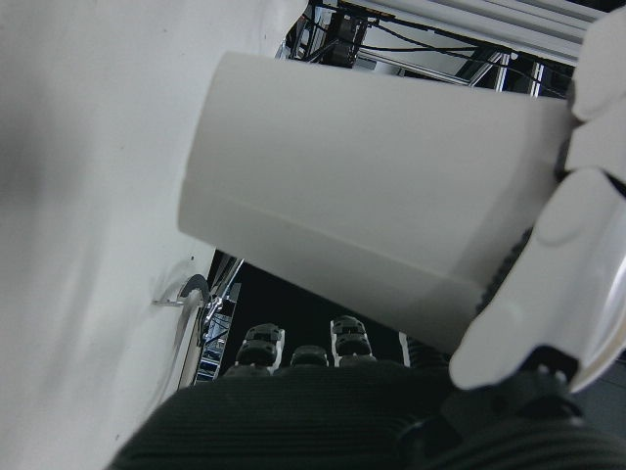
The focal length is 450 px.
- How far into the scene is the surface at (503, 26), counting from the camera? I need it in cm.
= 53.2
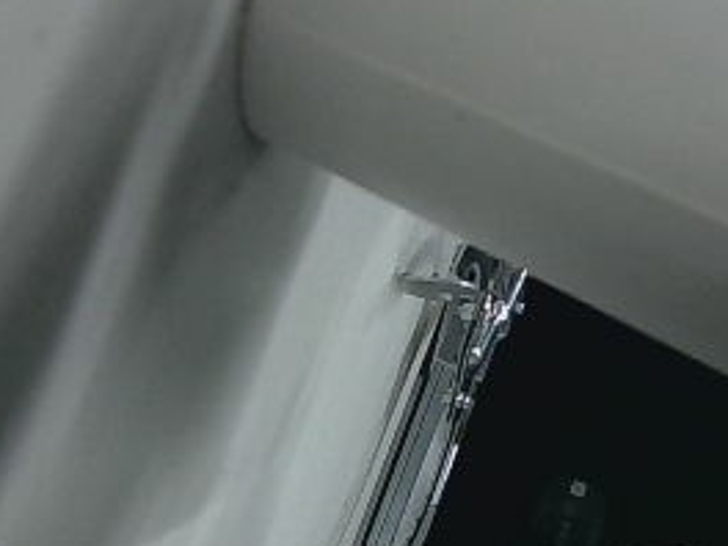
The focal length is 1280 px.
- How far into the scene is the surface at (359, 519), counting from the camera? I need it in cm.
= 50.1
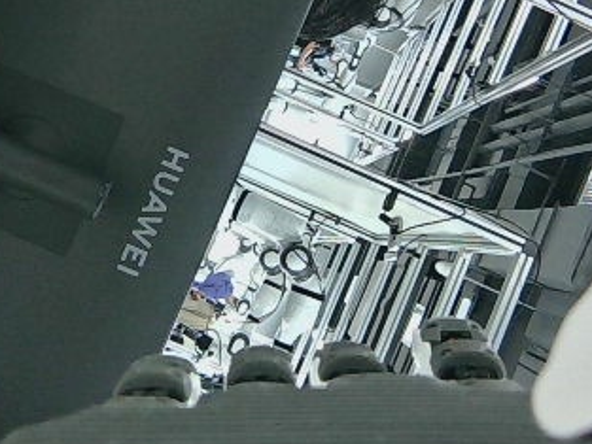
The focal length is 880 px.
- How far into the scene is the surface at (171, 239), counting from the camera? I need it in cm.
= 69.3
